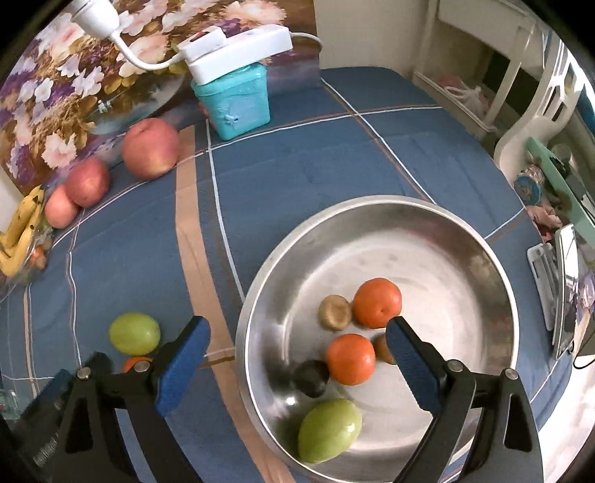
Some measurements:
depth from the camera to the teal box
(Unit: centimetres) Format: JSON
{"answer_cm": 20.6}
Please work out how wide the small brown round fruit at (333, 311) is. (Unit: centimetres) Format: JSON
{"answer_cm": 2.3}
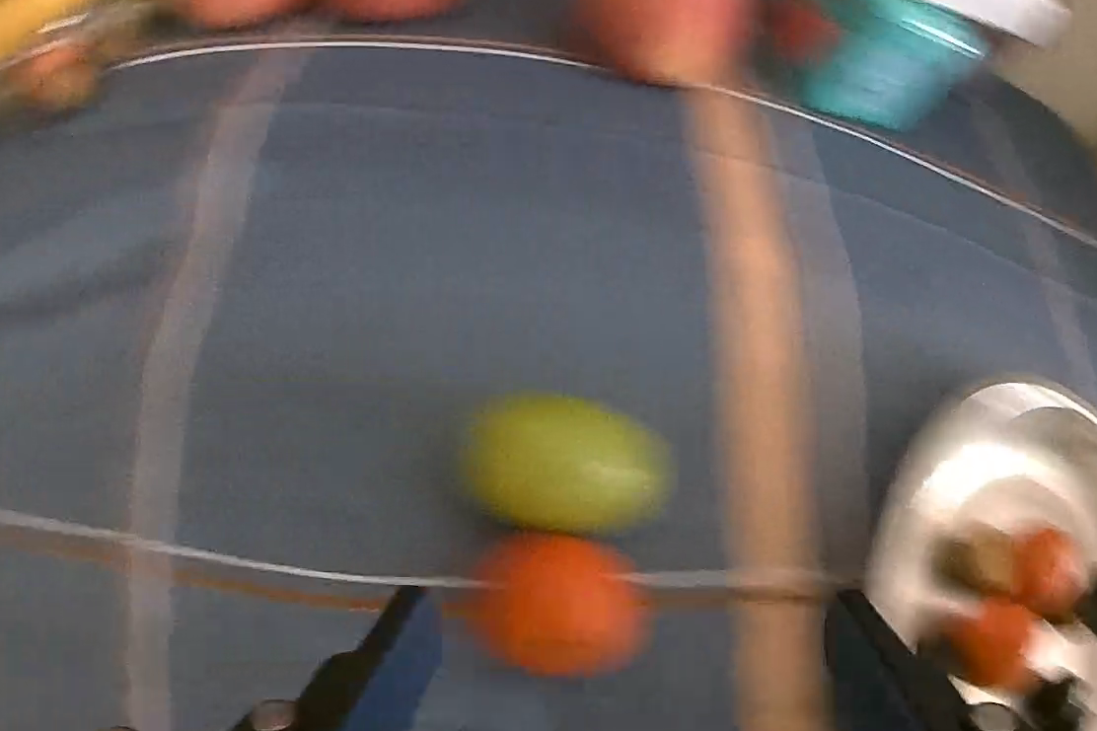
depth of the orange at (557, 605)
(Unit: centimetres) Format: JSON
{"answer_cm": 14.6}
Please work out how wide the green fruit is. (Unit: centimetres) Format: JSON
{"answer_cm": 3.6}
